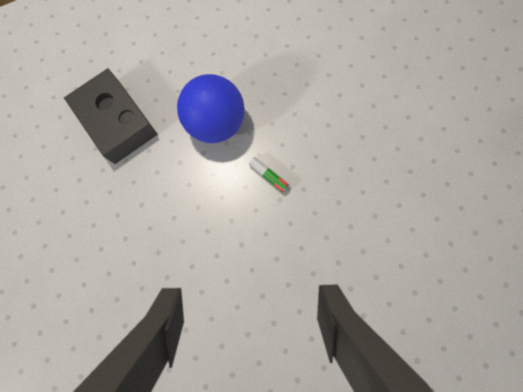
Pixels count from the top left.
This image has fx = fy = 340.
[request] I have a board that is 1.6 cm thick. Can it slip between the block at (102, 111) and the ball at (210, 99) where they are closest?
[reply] yes
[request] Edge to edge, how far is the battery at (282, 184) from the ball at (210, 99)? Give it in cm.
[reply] 2.8
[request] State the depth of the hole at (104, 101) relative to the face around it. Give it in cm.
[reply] 0.8
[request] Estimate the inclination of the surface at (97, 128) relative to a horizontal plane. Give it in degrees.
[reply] 0
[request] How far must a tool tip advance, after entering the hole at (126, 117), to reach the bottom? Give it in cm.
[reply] 0.3
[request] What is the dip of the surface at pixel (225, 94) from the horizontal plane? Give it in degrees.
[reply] 35
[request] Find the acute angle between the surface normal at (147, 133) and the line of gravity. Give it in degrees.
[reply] 90
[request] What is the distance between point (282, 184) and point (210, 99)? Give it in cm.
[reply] 10.0
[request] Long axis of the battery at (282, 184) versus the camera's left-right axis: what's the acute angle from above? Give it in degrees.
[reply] 41
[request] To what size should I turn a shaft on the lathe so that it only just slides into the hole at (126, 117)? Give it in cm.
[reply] 1.6
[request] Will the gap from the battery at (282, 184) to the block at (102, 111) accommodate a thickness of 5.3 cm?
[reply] yes
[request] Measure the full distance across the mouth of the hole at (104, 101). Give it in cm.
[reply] 1.9
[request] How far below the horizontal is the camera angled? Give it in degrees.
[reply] 77
